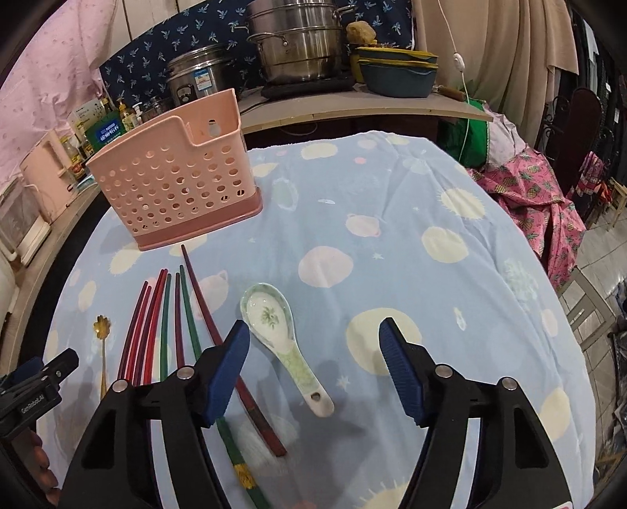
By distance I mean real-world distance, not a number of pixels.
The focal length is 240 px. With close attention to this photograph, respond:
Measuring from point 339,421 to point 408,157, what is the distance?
360mm

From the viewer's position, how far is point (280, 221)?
0.26m

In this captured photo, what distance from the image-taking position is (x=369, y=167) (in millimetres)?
322

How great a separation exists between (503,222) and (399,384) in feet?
0.86

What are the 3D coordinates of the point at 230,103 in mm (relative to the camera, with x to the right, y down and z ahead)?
(-95, -179, 218)

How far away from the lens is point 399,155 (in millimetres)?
343

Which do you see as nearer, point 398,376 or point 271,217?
point 398,376

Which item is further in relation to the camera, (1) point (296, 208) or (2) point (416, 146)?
(2) point (416, 146)

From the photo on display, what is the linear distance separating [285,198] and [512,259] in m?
0.27

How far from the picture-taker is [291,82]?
0.57 meters

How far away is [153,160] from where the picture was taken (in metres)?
0.19

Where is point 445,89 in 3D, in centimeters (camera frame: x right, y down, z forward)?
(42.1, -56.2, 55.0)

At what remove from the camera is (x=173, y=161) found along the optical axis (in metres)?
0.20

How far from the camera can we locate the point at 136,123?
69.7 centimetres

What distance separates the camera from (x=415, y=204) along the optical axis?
0.853 ft

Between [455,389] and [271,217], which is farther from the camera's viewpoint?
[271,217]

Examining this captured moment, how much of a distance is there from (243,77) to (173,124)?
0.96 meters

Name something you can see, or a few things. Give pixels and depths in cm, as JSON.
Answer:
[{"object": "chopsticks", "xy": [178, 321], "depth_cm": 19.3}, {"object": "white ceramic spoon", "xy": [282, 336], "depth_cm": 17.8}]
